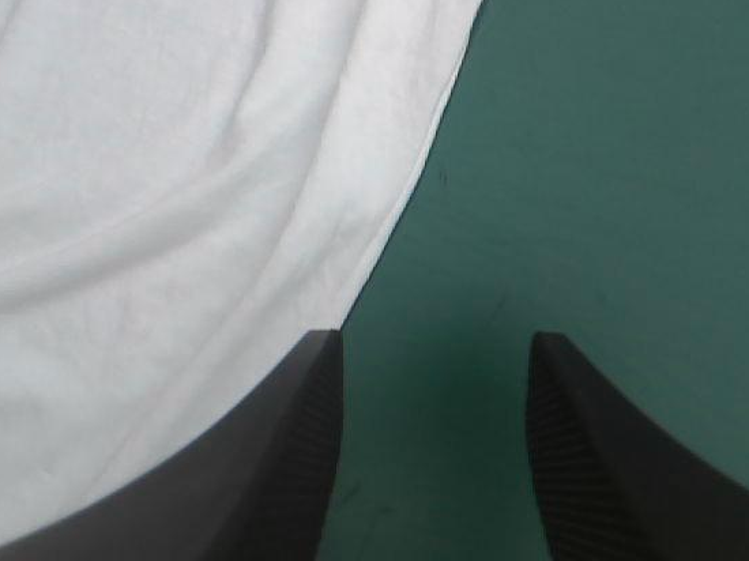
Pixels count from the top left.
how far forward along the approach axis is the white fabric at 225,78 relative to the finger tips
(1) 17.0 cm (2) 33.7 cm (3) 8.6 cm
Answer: (1) 17.0 cm
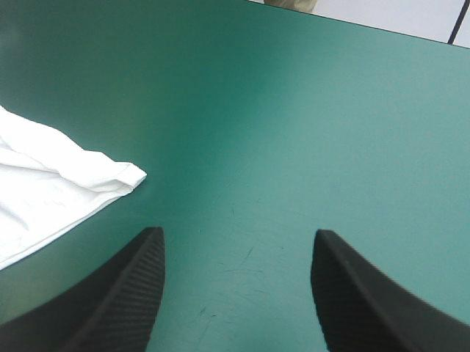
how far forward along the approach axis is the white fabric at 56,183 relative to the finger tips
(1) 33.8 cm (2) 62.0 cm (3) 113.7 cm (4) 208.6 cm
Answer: (1) 33.8 cm
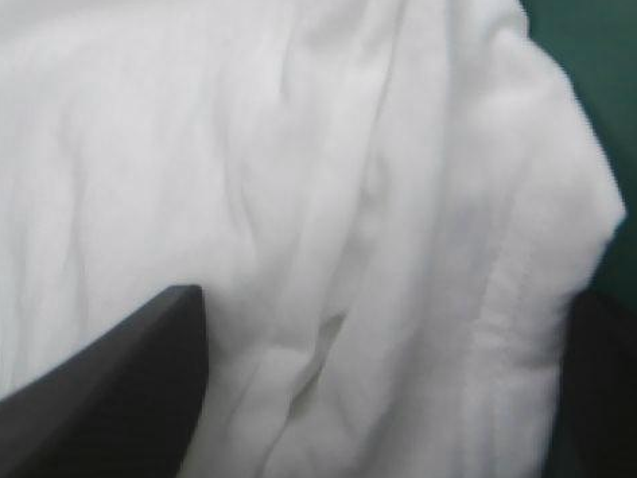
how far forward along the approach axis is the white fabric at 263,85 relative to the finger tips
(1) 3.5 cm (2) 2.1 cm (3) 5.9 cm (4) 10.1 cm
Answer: (1) 3.5 cm
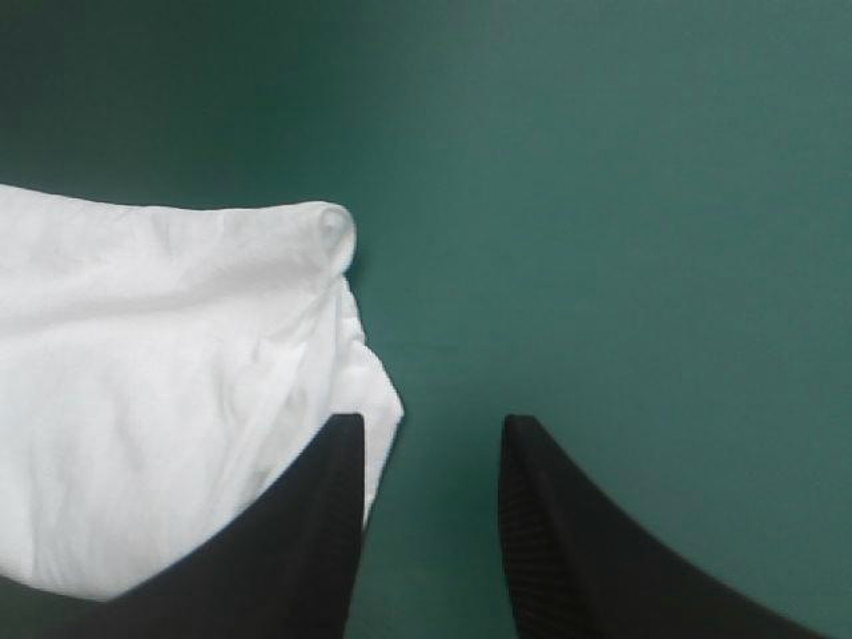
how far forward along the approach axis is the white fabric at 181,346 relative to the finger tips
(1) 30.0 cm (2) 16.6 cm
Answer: (2) 16.6 cm
